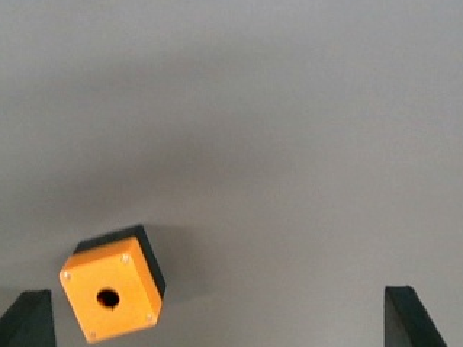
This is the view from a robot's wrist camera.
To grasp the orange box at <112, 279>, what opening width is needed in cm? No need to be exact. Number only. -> 9
